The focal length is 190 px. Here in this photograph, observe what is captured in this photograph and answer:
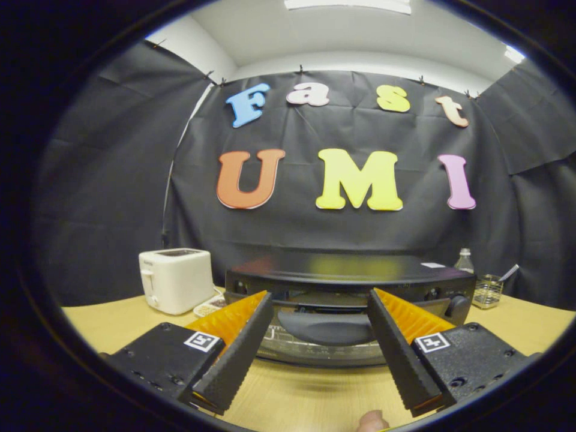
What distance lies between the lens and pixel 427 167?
66.0 cm

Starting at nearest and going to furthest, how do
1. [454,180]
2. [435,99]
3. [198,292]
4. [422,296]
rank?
[422,296], [198,292], [454,180], [435,99]

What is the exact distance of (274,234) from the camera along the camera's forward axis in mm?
717

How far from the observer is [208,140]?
86.8 cm

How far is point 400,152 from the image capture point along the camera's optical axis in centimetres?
71.3

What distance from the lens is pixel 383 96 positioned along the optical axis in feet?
2.566

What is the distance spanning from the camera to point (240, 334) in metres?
0.085

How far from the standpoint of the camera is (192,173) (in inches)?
32.19

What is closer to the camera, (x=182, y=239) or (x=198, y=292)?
(x=198, y=292)

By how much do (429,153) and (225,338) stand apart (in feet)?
3.263

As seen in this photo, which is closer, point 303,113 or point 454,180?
point 454,180

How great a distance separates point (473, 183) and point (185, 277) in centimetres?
116.3

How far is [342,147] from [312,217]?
37.5 centimetres

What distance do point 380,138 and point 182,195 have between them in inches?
37.58

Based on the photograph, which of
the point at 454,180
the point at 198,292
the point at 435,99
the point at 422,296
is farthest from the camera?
the point at 435,99

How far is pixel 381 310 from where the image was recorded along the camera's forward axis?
102 millimetres

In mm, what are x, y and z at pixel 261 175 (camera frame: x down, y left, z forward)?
(-191, 115, 781)

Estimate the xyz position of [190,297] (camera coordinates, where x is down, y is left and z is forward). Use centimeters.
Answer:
(22.6, 25.7, 39.7)

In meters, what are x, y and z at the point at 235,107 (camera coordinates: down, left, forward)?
(-0.704, 0.335, 0.904)

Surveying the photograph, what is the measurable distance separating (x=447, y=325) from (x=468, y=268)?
0.401 m

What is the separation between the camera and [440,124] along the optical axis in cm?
67.5

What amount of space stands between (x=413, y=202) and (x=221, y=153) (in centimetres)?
88.7

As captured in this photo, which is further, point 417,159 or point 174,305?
point 417,159
